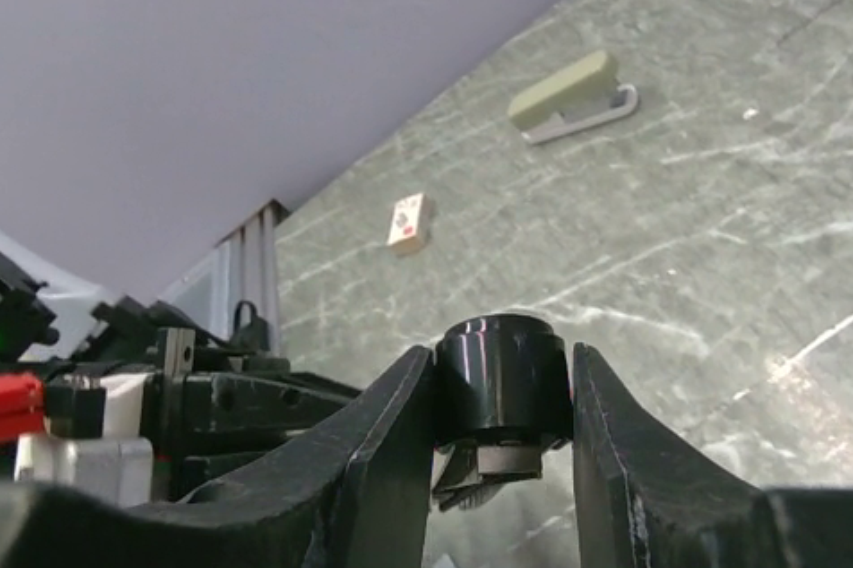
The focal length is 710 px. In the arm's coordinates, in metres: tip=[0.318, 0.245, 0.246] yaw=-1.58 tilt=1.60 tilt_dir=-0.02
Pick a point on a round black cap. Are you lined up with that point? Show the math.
Round black cap: pixel (504, 366)
Going straight down, the gripper lands at: (503, 362)
Error right in the image ≈ 0.006 m
Error up in the image ≈ -0.008 m
Image right, in the arm's axes = (cos(yaw), sin(yaw)) = (cos(-1.58), sin(-1.58)) = (-0.009, -1.000)
Image up, in the arm's axes = (-sin(yaw), cos(yaw)) = (1.000, -0.009)
Move = error right × image right + error up × image up = 0.006 × (-0.009, -1.000) + (-0.008) × (1.000, -0.009) = (-0.008, -0.006) m
Target = tip + move = (0.318, 0.245) + (-0.008, -0.006) = (0.310, 0.239) m
Length of the move = √((-0.008)² + (-0.006)²) = 0.010 m
Lined up (within 0.02 m)? 0.010 < 0.02, so yes
